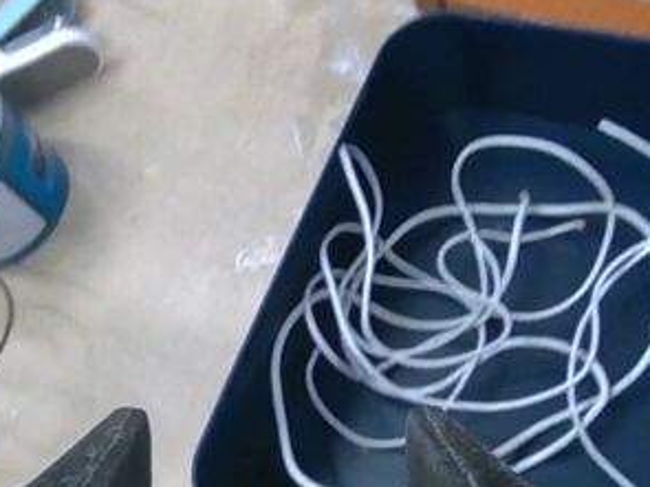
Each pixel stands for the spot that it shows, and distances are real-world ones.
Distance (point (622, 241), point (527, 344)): 5.2 centimetres
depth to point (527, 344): 31.0 centimetres
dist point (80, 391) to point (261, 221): 9.6 centimetres
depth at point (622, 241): 32.9 centimetres
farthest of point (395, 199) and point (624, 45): point (395, 199)
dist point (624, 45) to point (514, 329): 9.6 centimetres
